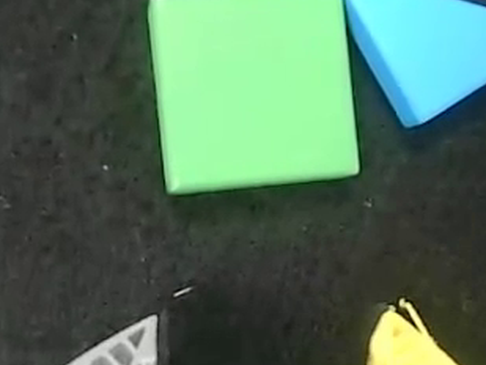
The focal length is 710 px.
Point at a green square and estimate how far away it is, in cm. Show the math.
Location: (249, 63)
Opposite edges: (157, 95), (350, 76)
Apparent size = √((350 - 157)² + (95 - 76)²) = 194 px
Physical size ≈ 3.7 cm
Depth = focal length · physical size / apparent size = 710 · 3.7 / 194 = 13.5 cm
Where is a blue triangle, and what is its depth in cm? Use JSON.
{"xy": [434, 47], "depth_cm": 13.9}
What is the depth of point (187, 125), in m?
0.131
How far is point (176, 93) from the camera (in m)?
0.131
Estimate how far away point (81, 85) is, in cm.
13.8
